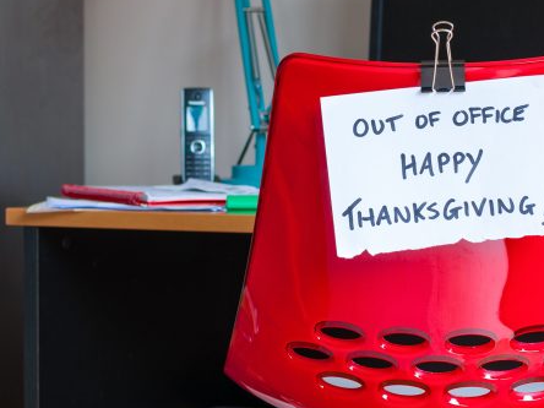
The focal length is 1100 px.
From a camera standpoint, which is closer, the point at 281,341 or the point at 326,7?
the point at 281,341

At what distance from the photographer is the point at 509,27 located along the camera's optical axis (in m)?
1.65

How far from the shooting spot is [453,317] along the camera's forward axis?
94cm

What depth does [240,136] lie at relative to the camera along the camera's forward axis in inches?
80.2

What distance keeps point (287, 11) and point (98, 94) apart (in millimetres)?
418

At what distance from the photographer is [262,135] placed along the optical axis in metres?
1.76

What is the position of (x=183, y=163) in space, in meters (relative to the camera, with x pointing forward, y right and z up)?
(1.75, -0.14, 0.06)

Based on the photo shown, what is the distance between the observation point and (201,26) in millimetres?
2077

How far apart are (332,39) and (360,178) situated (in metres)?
1.06

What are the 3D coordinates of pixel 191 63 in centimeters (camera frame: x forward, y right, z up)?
(208, -15, 27)

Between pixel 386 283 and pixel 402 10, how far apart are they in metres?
0.86

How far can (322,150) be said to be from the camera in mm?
951

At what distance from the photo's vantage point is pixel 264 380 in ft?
3.34

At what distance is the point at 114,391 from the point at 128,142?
2.09ft

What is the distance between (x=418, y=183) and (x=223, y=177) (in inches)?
44.5

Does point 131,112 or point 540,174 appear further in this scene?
point 131,112

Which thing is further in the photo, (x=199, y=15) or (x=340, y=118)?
(x=199, y=15)

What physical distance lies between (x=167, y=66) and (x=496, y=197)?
1.26 meters

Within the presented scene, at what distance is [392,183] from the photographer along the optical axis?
94 centimetres

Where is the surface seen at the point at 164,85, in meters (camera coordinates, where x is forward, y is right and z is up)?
(2.10, -0.21, 0.23)

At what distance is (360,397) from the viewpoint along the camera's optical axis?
978 millimetres
